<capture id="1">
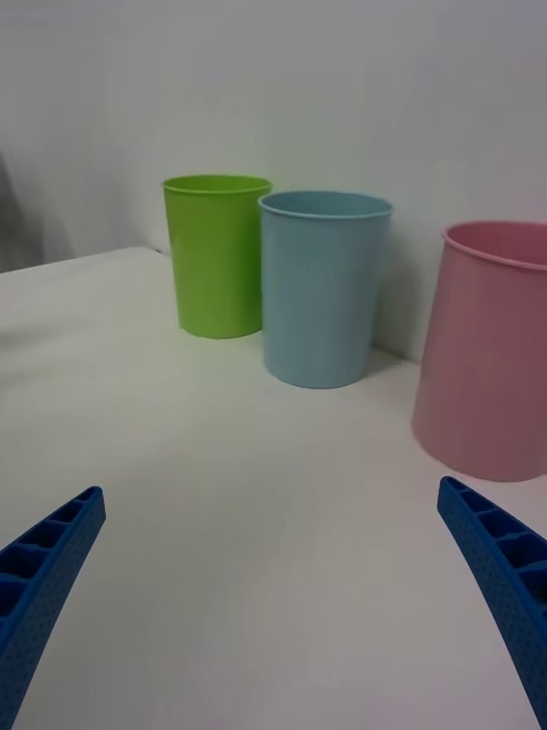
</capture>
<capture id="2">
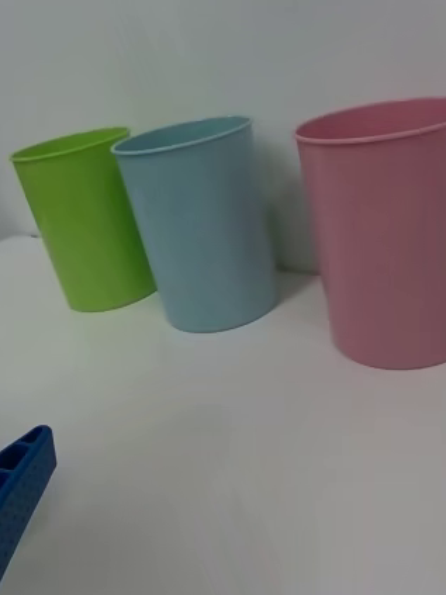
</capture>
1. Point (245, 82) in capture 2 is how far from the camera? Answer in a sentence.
The distance between the lens and point (245, 82) in capture 2 is 66.8 cm.
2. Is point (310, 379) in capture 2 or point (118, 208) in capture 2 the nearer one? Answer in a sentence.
Comparing how far point (310, 379) in capture 2 and point (118, 208) in capture 2 are from the camera, the nearer is point (310, 379) in capture 2.
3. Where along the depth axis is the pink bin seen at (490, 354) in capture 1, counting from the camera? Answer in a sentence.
The z-distance from the camera to the pink bin seen at (490, 354) in capture 1 is 38.9 cm.
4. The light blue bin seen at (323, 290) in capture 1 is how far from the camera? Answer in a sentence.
The distance between the lens and the light blue bin seen at (323, 290) in capture 1 is 51.7 cm.
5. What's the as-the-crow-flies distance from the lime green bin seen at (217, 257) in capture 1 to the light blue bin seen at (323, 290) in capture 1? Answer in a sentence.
The segment joining the lime green bin seen at (217, 257) in capture 1 and the light blue bin seen at (323, 290) in capture 1 has a length of 19.3 cm.
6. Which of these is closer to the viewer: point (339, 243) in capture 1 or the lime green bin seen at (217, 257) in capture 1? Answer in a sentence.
Checking point (339, 243) in capture 1 against the lime green bin seen at (217, 257) in capture 1, the one with less depth is point (339, 243) in capture 1.
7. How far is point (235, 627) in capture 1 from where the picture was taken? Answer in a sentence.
The depth of point (235, 627) in capture 1 is 31.7 cm.
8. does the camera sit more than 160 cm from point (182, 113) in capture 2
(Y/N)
N
